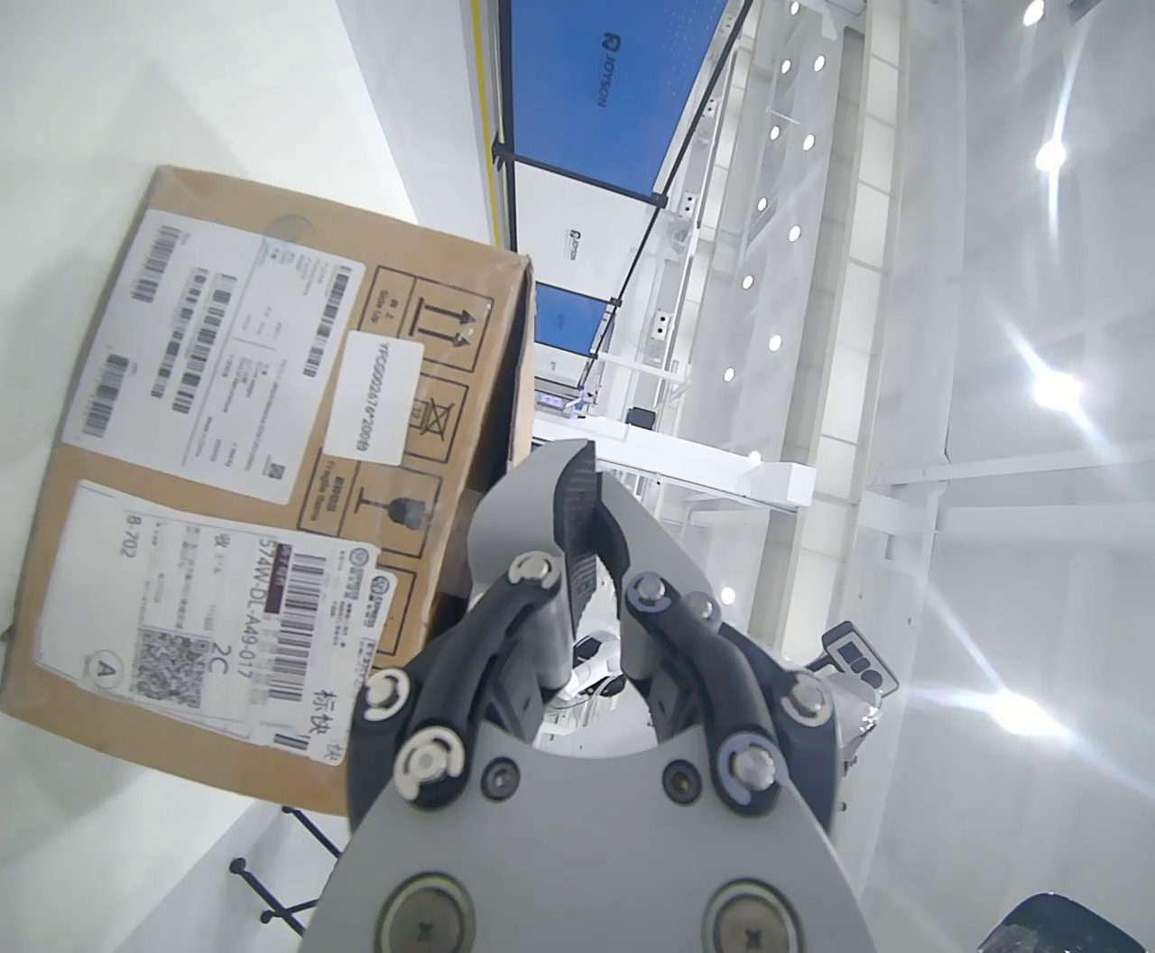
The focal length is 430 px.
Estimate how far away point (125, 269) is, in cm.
15.2
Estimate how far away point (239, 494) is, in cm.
14.8
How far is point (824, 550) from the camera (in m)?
4.407
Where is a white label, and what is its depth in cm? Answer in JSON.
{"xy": [210, 358], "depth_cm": 15.3}
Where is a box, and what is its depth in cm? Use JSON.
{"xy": [302, 388], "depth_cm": 15.6}
